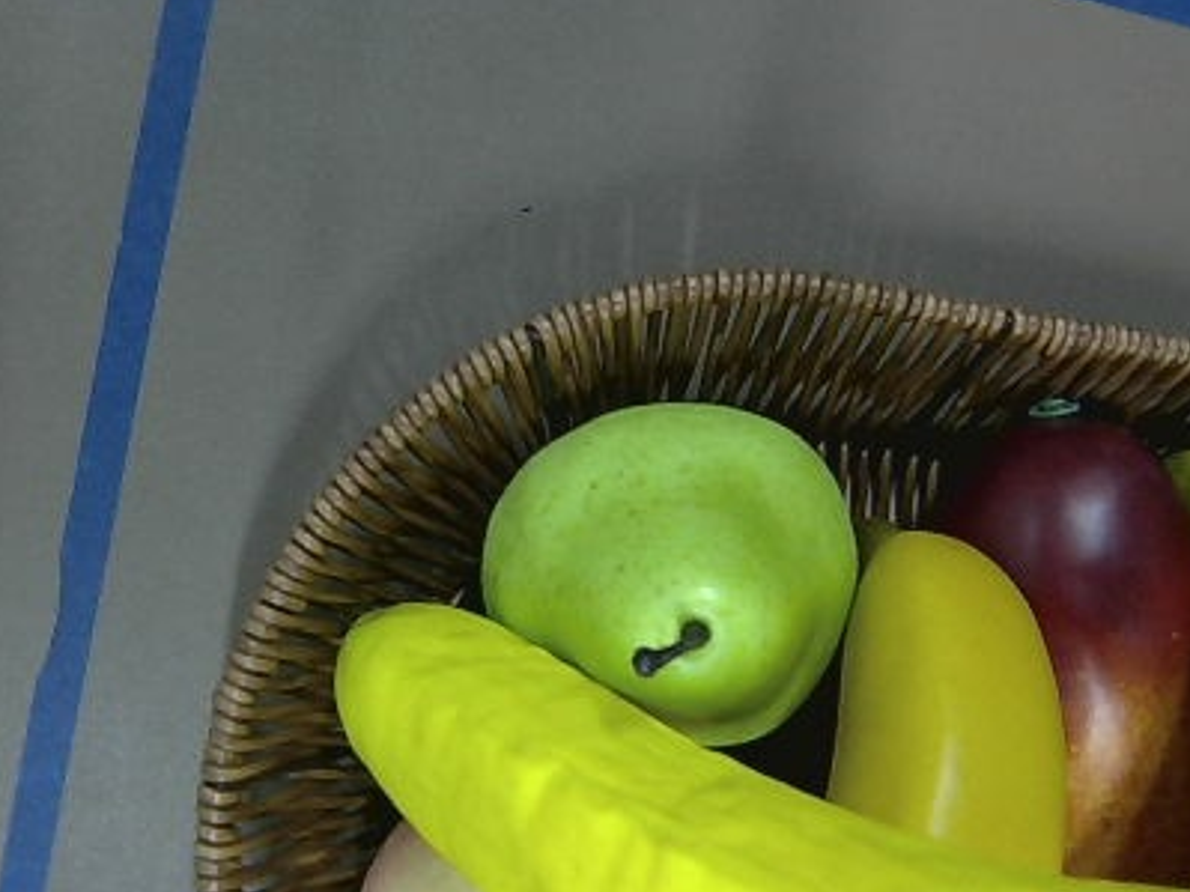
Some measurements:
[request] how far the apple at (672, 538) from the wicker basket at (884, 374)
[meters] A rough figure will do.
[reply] 0.08
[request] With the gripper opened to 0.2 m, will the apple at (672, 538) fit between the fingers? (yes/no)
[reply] Yes
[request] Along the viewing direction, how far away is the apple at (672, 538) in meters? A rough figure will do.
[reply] 0.25
